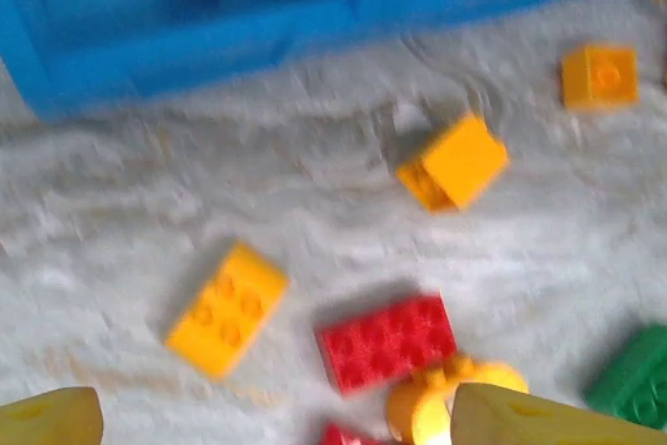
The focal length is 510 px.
Operator: To keep clear of the flat red brick located at x=385, y=342, should the operator jog the gripper to the right or left, as seen in the camera image?
Robot: left
Operator: If you stood behind the camera looking the way it points, which hand would be on the side of the flat yellow brick located at x=225, y=308: right or left?
Robot: left
Operator: When shrinking the frame from the right edge only, which survives the crop longest, the flat red brick located at x=385, y=342 or the flat yellow brick located at x=225, y=308?
Robot: the flat yellow brick
